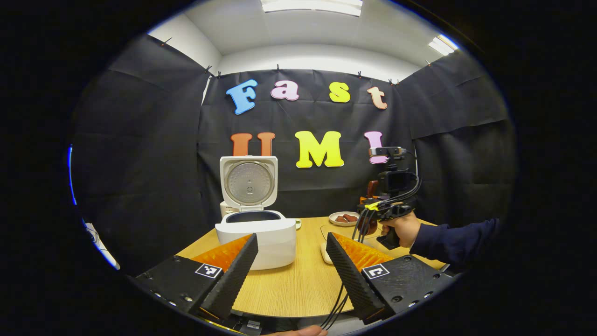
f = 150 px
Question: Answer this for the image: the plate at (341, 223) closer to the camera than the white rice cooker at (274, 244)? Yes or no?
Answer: no

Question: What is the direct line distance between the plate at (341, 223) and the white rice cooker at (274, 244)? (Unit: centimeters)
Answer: 46.9 centimeters

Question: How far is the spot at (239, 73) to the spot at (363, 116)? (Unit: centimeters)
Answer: 113.4 centimeters

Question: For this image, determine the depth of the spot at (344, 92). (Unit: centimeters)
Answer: 101.3 centimeters

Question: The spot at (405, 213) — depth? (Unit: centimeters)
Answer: 27.2 centimeters

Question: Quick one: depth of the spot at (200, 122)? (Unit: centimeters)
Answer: 91.2 centimeters

